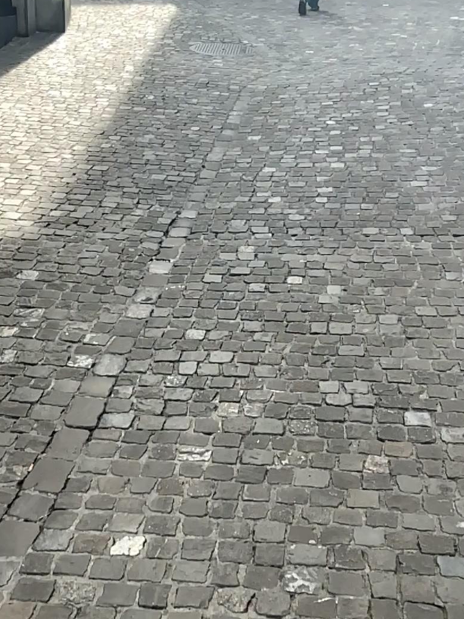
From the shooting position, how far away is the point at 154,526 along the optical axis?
8.75 feet

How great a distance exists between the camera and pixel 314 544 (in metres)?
2.59

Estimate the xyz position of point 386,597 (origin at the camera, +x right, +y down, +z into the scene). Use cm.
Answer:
(39, 72, 237)

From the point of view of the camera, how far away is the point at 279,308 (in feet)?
13.4

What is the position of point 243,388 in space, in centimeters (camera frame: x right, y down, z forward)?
(4, 29, 347)

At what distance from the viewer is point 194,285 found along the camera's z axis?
4324 mm

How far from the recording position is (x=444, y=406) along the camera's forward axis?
3318 millimetres

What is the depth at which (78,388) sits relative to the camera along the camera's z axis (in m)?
3.44

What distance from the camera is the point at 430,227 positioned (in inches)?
195

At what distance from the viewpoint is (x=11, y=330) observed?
3849 millimetres

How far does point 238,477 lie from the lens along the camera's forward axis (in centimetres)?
292
